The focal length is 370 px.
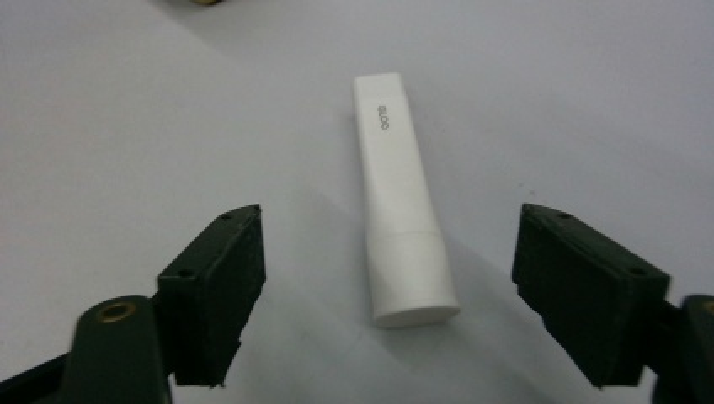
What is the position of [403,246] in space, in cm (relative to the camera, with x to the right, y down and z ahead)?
(1.4, 1.2, 10.3)

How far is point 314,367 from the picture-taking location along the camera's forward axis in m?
0.110

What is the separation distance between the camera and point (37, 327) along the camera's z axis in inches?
4.71

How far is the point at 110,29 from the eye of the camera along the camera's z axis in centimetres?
19.0

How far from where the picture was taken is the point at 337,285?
0.122 m

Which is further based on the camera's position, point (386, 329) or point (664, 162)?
point (664, 162)

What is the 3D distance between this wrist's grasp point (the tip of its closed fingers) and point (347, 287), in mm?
25

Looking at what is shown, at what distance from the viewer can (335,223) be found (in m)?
0.132

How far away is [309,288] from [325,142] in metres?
0.060

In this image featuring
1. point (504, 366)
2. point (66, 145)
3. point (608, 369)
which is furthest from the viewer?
point (66, 145)

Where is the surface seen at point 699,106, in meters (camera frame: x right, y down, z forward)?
(0.141, -0.039, 0.149)

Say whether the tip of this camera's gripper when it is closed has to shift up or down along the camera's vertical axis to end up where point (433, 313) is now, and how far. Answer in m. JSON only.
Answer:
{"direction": "down", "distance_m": 0.022}

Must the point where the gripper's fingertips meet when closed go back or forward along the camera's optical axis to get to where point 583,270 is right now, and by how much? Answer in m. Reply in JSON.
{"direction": "back", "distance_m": 0.042}

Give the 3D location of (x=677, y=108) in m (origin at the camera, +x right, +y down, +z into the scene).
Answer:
(0.133, -0.039, 0.149)

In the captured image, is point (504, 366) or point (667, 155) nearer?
point (504, 366)

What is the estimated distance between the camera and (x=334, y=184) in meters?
0.140

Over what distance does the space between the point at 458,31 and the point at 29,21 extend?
227 mm

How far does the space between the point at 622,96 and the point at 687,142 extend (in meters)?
0.030

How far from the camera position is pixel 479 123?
0.150 meters

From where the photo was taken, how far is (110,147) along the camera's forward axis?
0.153 m

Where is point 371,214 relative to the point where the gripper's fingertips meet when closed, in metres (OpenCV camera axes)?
(-0.004, -0.005, 0.001)

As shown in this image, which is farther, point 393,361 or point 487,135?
point 487,135

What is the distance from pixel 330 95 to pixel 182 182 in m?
0.072

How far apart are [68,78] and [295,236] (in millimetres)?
143

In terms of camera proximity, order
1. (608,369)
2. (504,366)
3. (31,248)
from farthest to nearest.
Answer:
(31,248), (504,366), (608,369)

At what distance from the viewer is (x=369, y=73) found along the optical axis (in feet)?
0.545

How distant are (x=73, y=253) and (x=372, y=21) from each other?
0.164 meters
